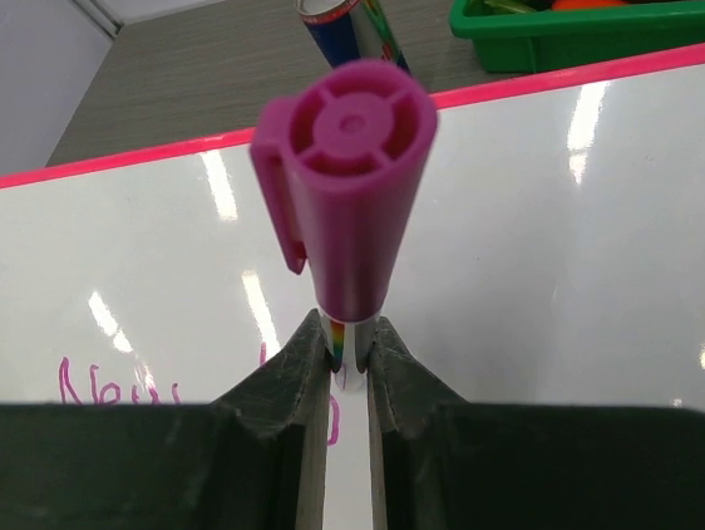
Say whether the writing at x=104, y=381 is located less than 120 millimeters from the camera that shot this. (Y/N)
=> N
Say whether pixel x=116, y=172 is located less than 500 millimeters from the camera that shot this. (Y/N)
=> Y
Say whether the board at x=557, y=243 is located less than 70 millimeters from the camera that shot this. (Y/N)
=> N
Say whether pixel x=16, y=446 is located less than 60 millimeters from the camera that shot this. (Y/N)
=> Y
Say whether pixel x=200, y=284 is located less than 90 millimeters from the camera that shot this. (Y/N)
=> N
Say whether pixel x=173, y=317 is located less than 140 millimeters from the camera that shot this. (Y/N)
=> N
